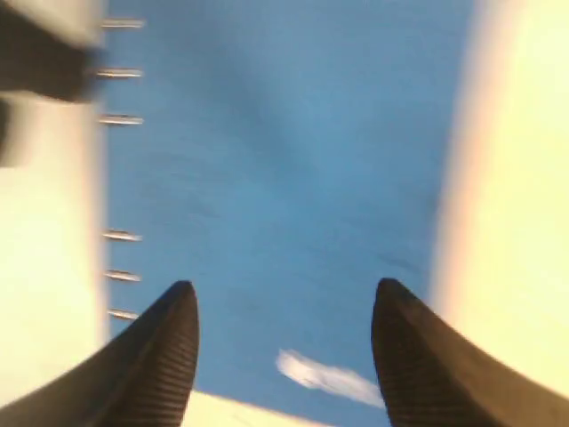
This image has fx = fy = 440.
* **the small white logo located at (x=324, y=376) alignment move from the gripper's centerline (millimeters):** 19 to the right, 66 down
* **fingertip advance needed to reach the small white logo located at (x=324, y=376) (millimeters):** 47
* **the blue cover located at (x=284, y=160) along-axis offset from the gripper tips (millimeters):** 66
* **end effector lateral offset to the blue cover located at (x=284, y=160) (millimeters):** 2 to the right
* **EE vertical move in image to aim at the blue cover located at (x=284, y=160):** up
